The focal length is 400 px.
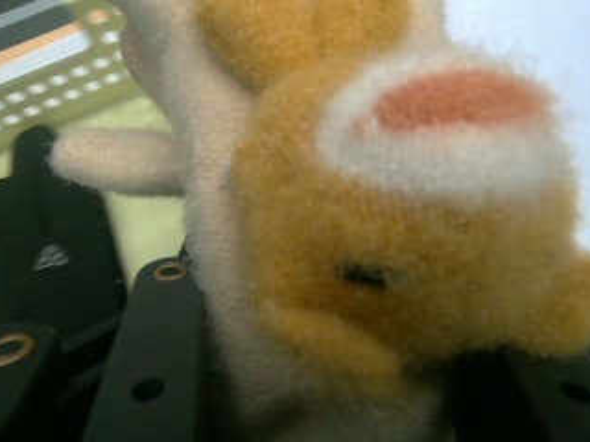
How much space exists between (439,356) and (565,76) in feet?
0.98

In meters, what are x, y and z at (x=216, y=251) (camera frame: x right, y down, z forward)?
(-0.014, 0.006, 0.073)

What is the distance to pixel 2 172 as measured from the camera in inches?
11.07

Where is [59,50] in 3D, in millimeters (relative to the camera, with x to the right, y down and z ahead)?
(-180, -131, 298)

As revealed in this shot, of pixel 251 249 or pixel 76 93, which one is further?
pixel 76 93

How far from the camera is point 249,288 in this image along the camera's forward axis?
0.229 feet

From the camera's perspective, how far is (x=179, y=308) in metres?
0.07

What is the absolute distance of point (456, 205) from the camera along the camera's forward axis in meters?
0.05

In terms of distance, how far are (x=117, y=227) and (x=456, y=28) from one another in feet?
0.92

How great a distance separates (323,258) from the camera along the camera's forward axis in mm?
60

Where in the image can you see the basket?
[4, 83]

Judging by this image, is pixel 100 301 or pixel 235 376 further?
pixel 100 301

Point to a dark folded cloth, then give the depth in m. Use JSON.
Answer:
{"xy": [30, 249], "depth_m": 0.225}

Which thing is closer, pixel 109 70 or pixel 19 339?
pixel 19 339

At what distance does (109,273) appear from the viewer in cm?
23.3

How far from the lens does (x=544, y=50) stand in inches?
11.43

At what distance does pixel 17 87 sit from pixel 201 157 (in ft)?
0.82

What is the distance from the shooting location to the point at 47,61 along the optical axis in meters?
0.30

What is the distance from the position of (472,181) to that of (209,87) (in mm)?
53
